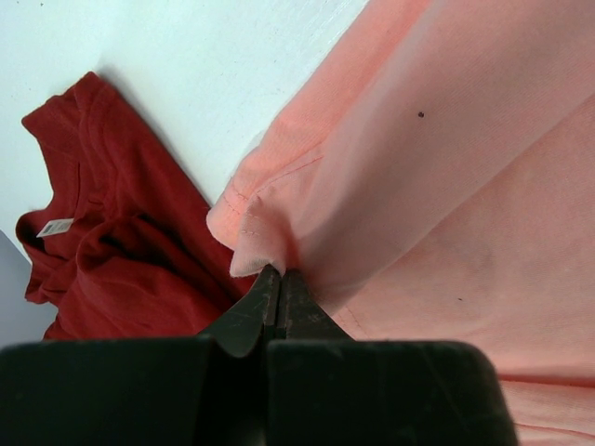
Which is closer to the tips of the gripper's fingers, the dark red cloth t-shirt near (137, 268) or the pink cloth near (442, 223)?
=> the pink cloth
Picture the camera frozen in place: which way must the small white label near (54, 227) move to reach the horizontal centre of the image?
=> right
If the small white label near (54, 227) is the reference, is the pink cloth near (442, 223) farther from the camera or closer?
=> closer
